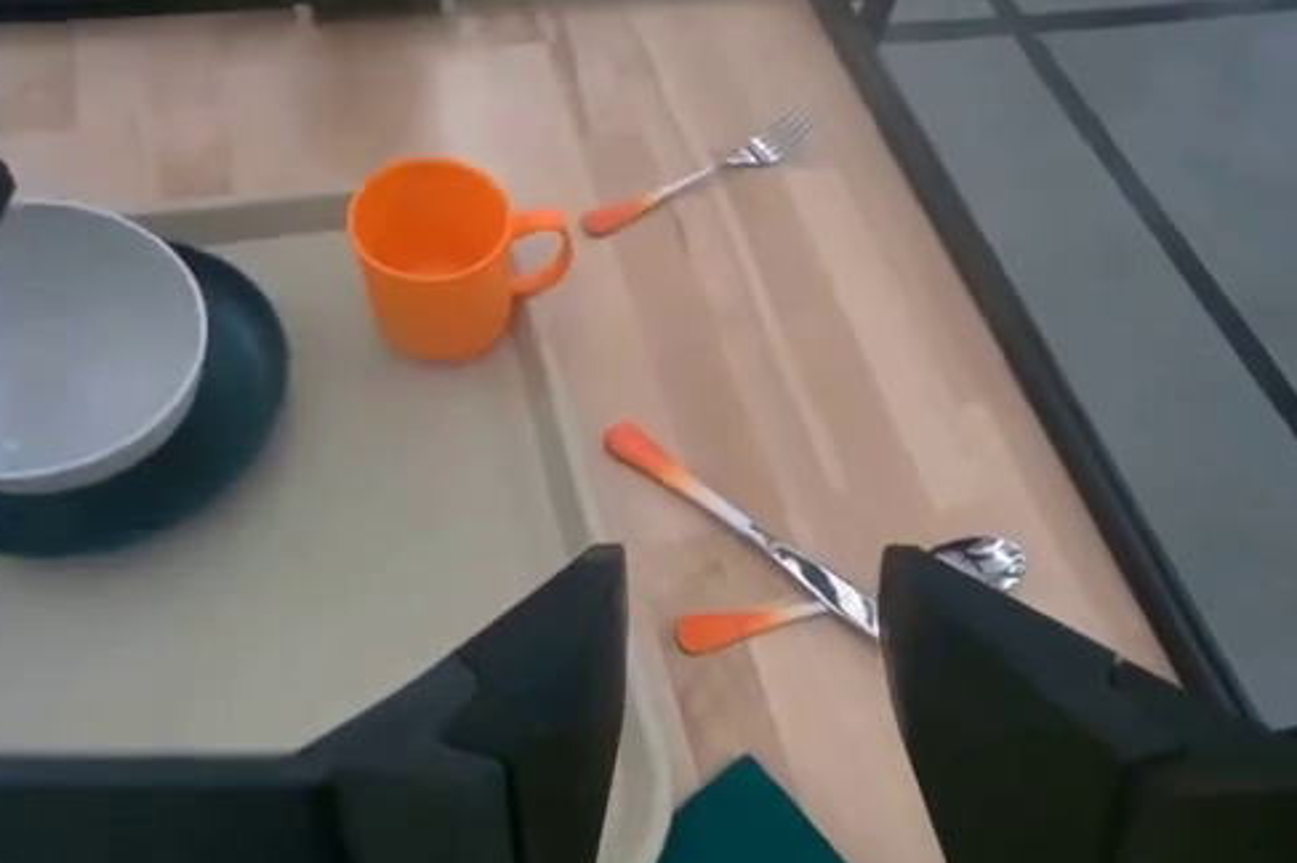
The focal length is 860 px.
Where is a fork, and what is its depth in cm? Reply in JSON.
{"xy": [773, 145], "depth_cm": 66.1}
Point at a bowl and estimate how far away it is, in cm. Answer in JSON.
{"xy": [27, 392], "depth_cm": 44.7}
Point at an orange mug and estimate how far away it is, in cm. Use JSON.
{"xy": [435, 227], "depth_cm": 50.5}
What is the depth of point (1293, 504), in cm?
167.9
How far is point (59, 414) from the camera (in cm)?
45.1
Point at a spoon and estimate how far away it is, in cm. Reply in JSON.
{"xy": [997, 560], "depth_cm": 50.7}
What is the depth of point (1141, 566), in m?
0.520
